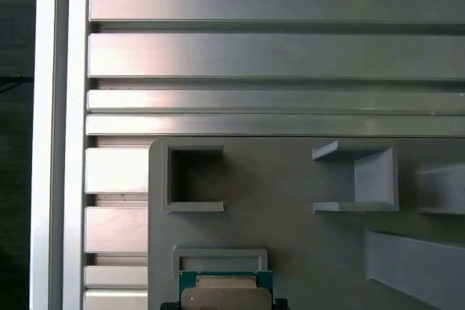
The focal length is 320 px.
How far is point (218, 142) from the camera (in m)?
0.211
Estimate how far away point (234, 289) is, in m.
0.150
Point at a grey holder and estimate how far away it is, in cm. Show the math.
Pixel: (373, 193)
Edges: (355, 141), (356, 210)
Span in the image = √((356 - 355)² + (210 - 141)²) = 69 px
Physical span ≈ 3.7 cm
Depth = focal length × physical span / span in the image = 320 × 3.7 / 69 = 17.2 cm
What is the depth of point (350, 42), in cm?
21.8
